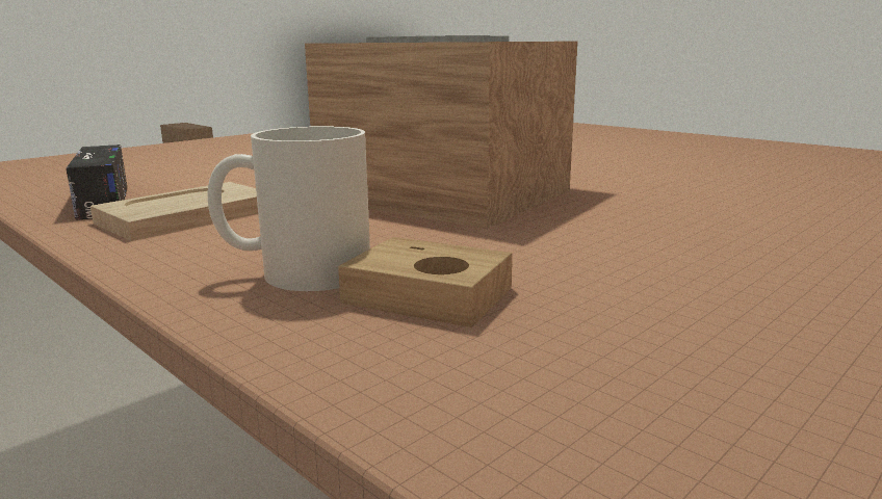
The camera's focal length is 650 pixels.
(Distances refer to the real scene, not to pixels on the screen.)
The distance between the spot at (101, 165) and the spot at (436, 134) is 353 mm.
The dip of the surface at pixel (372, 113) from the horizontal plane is 90°.
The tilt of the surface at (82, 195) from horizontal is 90°.
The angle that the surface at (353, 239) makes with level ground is 90°.
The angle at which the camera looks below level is 18°.
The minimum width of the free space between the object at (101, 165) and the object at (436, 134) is 208 mm.
